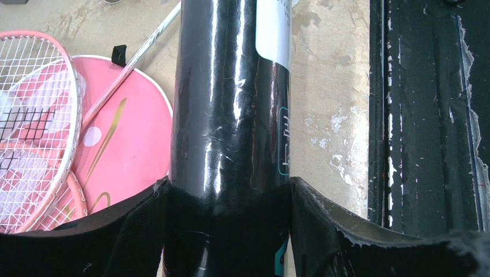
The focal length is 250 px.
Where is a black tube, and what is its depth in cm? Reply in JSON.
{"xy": [227, 233], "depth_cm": 10.3}
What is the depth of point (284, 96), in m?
0.12
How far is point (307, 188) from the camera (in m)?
0.12
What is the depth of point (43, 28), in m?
0.33
